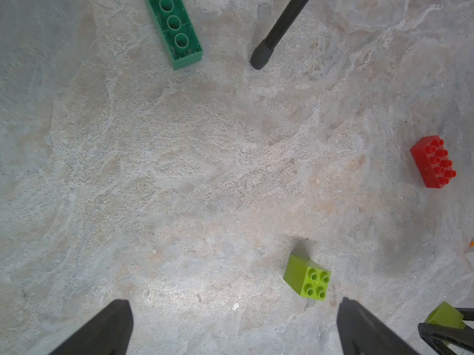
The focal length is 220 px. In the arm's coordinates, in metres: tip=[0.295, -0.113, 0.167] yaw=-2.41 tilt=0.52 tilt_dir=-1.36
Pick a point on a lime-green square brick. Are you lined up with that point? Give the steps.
Lime-green square brick: pixel (306, 277)
Spot straight below the gripper: (197, 228)
Error right in the picture ≈ 0.112 m
Error up in the picture ≈ -0.049 m
Picture right, in the arm's axes = (cos(yaw), sin(yaw)) = (cos(-2.41), sin(-2.41)) = (-0.744, -0.668)
Picture up, in the arm's axes = (-sin(yaw), cos(yaw)) = (0.668, -0.744)
Move = error right × picture right + error up × picture up = 0.112 × (-0.744, -0.668) + (-0.049) × (0.668, -0.744) = (-0.116, -0.038) m
Target = tip + move = (0.295, -0.113) + (-0.116, -0.038) = (0.179, -0.151) m
Length of the move = √((-0.116)² + (-0.038)²) = 0.122 m
Lined up (within 0.02 m)? 0.122 ≥ 0.02, so no
